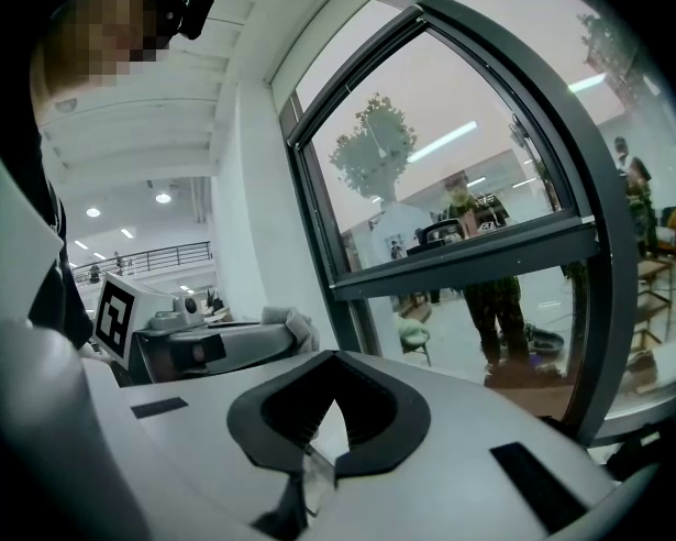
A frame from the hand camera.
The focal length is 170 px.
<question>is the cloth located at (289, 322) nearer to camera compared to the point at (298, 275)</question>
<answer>yes</answer>
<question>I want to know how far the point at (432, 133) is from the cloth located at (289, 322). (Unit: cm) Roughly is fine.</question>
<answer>59</answer>
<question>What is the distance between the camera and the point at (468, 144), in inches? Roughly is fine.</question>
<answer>12</answer>
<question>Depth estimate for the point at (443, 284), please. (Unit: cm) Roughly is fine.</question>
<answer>39</answer>
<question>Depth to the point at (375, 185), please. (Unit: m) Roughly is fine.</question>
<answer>0.55</answer>
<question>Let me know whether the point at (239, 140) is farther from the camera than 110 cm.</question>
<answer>no</answer>
